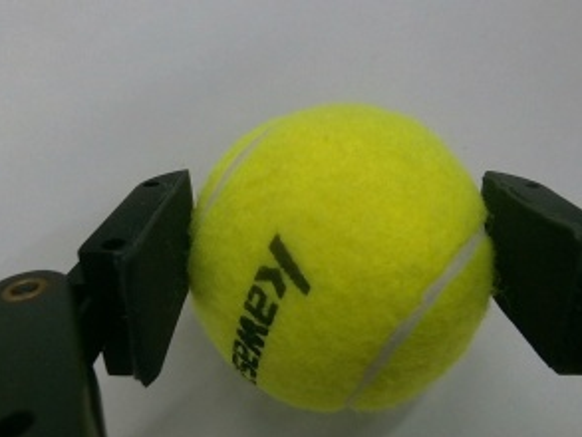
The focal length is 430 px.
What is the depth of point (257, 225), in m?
0.07
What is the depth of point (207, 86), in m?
0.15
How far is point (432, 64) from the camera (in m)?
0.17
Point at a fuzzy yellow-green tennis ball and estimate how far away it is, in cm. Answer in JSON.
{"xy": [340, 265], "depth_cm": 6.1}
